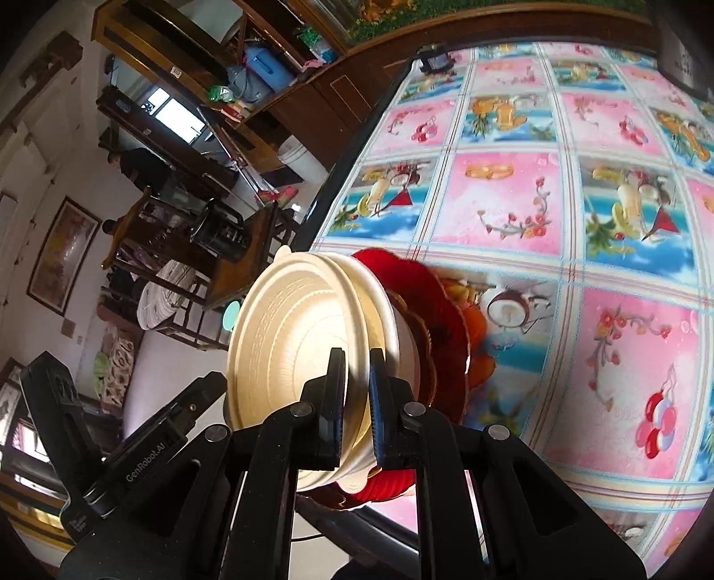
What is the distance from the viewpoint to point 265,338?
0.653 feet

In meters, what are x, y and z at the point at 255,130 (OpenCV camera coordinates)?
(-0.728, -1.197, 1.692)

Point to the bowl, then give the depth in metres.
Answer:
(295,344), 0.200 metres

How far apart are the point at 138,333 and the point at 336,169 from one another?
433.7 cm

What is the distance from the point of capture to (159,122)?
93.10 inches

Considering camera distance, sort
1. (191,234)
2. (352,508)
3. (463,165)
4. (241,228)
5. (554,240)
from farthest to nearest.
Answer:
(241,228) > (191,234) > (463,165) > (554,240) > (352,508)

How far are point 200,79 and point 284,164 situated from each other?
100.3 cm

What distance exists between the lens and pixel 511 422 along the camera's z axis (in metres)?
0.15

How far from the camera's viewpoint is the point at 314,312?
7.62 inches

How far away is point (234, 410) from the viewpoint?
169 mm

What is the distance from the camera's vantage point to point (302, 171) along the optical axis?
6.114 ft

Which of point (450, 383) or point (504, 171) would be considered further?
point (504, 171)

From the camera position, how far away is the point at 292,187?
6.959 feet

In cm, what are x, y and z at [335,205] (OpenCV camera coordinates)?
(-2.4, -11.6, 35.9)

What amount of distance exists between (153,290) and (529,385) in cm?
186.1

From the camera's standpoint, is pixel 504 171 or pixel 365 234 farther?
pixel 365 234

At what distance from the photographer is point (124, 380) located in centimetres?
287.6

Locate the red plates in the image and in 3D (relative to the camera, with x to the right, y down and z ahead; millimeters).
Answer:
(429, 299), at (50, 5, 180)

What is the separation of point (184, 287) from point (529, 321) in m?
1.52
